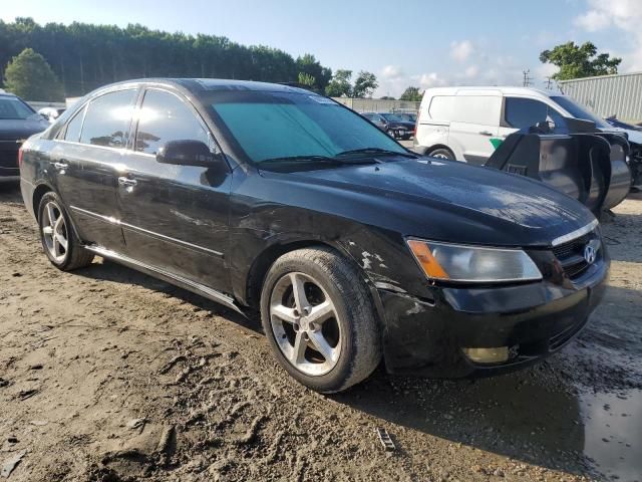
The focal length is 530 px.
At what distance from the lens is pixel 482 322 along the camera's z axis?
2256 millimetres

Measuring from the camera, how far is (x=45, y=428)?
8.15 feet

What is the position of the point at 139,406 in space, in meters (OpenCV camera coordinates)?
(-0.91, 0.83, 2.66)

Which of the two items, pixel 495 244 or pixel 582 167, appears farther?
pixel 582 167

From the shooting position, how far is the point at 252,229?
2926mm

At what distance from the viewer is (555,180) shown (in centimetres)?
579

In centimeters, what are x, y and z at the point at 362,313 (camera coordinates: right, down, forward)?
(20, 34, 249)

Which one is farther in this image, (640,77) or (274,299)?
(640,77)

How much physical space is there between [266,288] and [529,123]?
7380 mm

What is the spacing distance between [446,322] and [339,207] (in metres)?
0.76

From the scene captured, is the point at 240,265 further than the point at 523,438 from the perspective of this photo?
Yes

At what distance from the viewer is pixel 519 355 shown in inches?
94.5

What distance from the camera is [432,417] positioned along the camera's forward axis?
8.64ft

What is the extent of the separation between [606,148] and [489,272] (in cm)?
472

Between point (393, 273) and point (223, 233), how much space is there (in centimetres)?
116

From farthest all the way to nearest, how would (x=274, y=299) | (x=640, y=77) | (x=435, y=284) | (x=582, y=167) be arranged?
(x=640, y=77), (x=582, y=167), (x=274, y=299), (x=435, y=284)

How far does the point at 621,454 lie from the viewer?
7.76ft

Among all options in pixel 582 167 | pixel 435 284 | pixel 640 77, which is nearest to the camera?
pixel 435 284

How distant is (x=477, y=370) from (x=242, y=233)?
144 centimetres

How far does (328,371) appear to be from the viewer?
2.69 metres

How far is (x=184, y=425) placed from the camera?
2.51 meters

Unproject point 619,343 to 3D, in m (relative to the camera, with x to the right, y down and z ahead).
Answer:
(1.96, 0.68, 3.48)

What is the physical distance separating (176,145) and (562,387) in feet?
8.43
